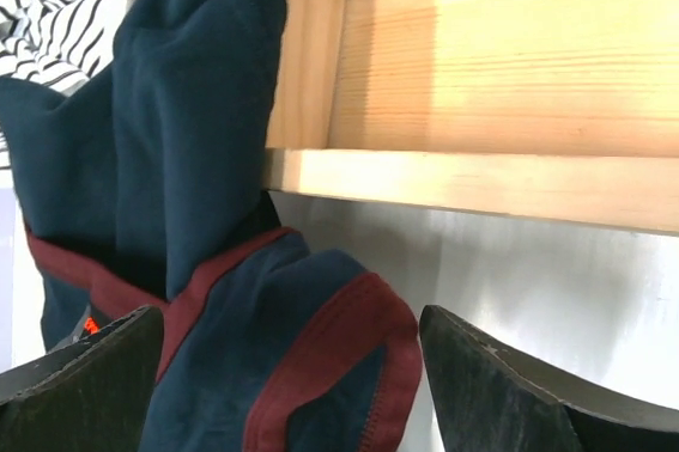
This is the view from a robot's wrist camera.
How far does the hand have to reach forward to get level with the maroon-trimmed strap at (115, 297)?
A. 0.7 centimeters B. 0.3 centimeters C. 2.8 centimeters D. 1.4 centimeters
C. 2.8 centimeters
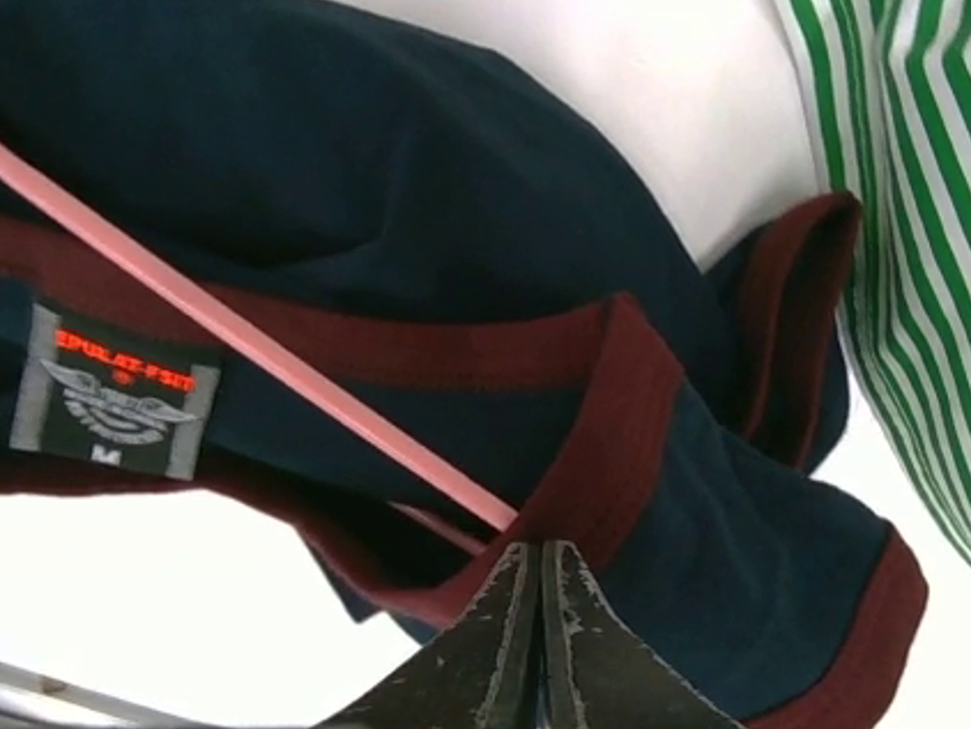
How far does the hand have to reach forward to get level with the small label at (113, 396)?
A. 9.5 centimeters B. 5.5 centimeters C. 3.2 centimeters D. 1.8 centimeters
B. 5.5 centimeters
